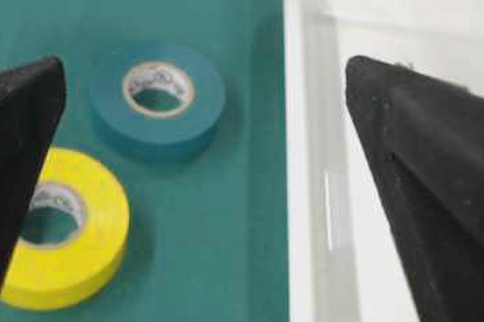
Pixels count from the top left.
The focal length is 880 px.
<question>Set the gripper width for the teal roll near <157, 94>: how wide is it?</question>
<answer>6.7 centimeters.</answer>
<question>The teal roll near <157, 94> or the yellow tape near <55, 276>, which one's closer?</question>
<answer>The yellow tape.</answer>
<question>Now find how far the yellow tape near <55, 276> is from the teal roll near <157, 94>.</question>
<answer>12.7 centimeters.</answer>
